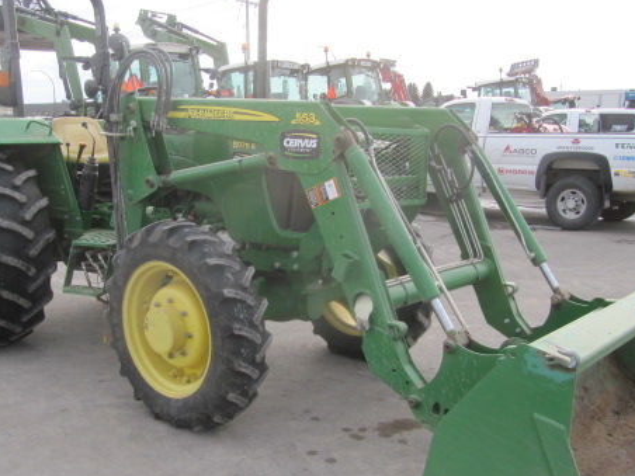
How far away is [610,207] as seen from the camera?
41.1ft

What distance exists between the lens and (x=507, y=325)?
13.0 ft

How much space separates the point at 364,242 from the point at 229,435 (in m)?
1.28

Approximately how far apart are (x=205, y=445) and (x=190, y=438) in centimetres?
11

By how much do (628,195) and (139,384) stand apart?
985 centimetres

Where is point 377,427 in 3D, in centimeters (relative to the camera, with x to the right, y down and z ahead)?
(32, 103, 388)

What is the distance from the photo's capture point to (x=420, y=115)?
13.8 feet

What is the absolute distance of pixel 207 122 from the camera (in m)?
4.03

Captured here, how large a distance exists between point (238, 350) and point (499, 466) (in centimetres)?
135

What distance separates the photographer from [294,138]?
11.8ft

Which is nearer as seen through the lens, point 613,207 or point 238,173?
point 238,173

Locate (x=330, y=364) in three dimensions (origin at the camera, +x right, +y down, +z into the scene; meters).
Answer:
(0.09, 0.87, 4.89)

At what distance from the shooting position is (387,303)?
320 cm

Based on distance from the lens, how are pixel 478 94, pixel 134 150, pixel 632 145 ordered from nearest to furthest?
pixel 134 150
pixel 632 145
pixel 478 94

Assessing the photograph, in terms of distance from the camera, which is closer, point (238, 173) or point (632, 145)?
point (238, 173)

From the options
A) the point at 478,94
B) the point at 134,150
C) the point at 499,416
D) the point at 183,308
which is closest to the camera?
the point at 499,416

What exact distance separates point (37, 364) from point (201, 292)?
75.5 inches

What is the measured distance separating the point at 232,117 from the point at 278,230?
66 centimetres

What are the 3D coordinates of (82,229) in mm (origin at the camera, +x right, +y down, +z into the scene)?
(-1696, -63, 5068)

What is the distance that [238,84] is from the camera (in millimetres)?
13752

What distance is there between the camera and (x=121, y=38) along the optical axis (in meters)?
5.11

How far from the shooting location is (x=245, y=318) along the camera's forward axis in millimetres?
3400

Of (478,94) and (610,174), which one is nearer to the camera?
(610,174)
